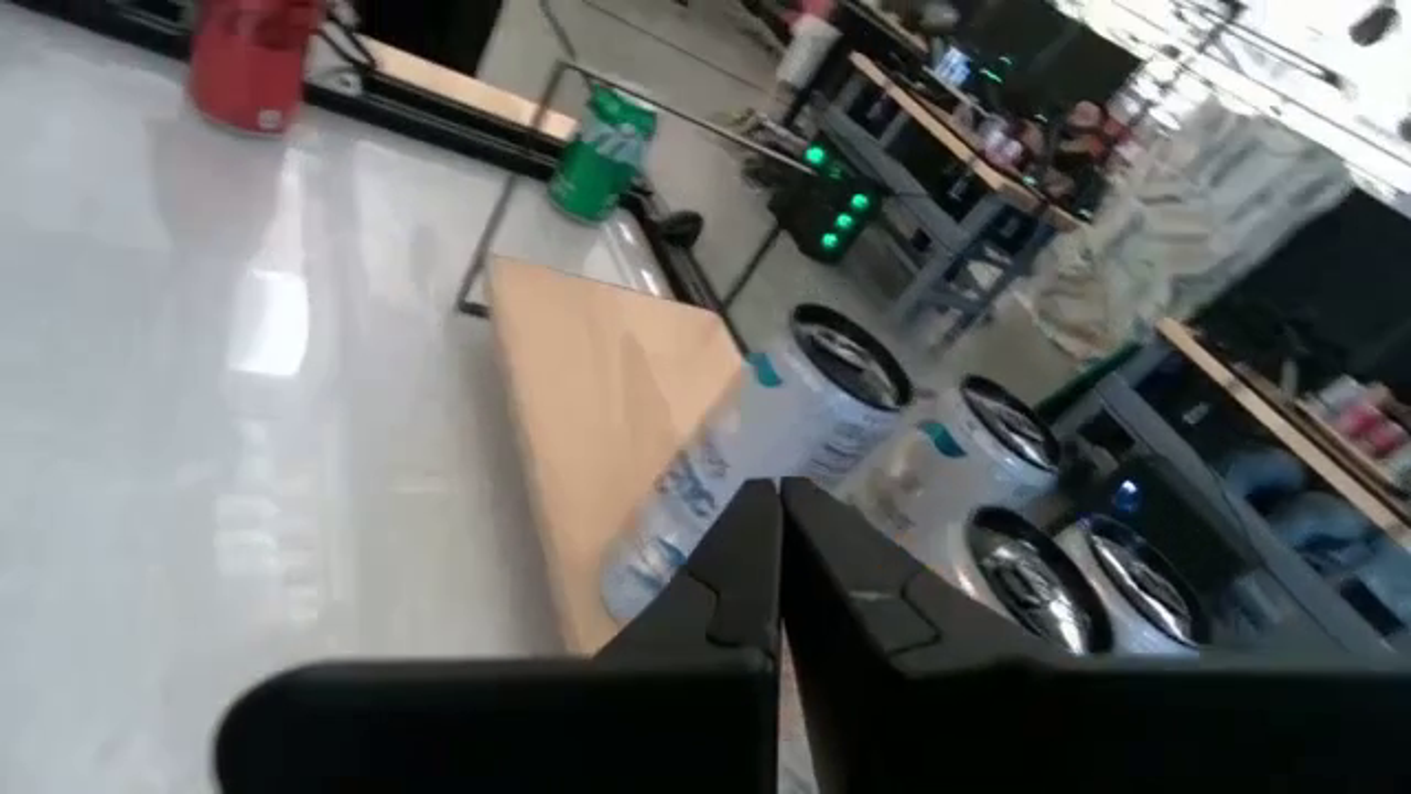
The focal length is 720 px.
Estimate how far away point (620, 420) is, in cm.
42.1
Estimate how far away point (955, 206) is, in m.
3.337
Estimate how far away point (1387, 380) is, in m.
2.801
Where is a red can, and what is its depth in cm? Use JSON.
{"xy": [267, 89], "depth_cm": 48.4}
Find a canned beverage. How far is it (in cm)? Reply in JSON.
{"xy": [605, 153], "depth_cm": 62.9}
